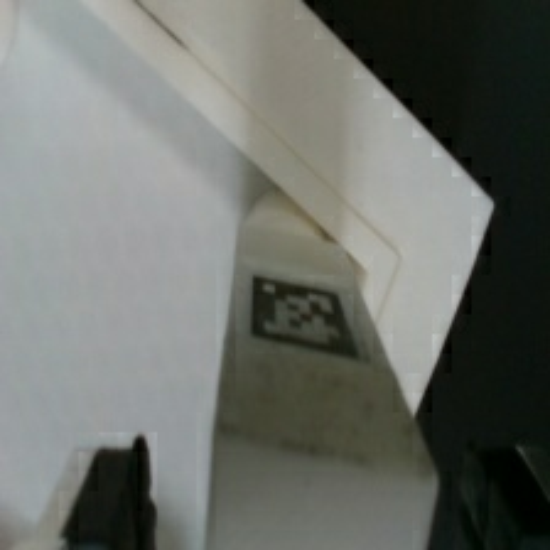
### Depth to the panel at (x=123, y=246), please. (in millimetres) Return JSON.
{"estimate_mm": 142}

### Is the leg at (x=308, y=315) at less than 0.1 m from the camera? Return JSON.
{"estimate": true}

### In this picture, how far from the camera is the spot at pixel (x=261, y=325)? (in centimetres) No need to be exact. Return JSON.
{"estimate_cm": 7}

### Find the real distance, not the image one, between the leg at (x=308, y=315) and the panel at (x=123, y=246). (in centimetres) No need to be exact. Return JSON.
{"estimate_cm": 9}

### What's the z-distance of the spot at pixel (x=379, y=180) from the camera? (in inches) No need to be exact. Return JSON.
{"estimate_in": 4}

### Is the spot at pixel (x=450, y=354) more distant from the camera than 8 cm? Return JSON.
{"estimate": true}

